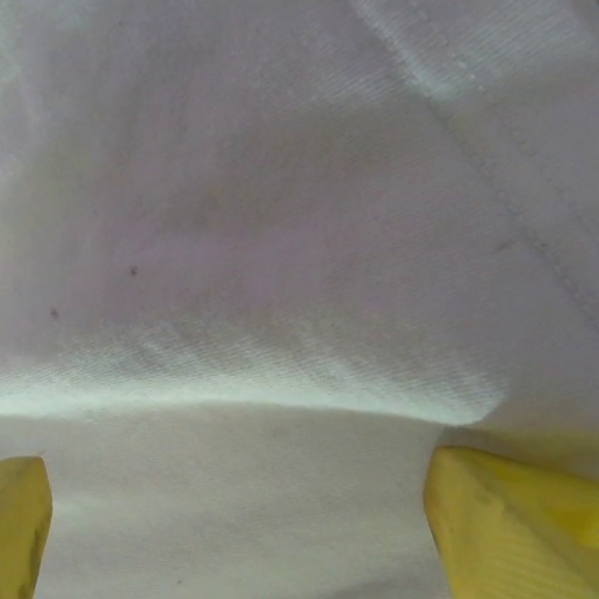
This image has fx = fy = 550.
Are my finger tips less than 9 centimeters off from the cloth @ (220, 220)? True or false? true
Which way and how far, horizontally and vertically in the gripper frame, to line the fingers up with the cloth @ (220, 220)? left: 0.3 centimeters / up: 3.7 centimeters
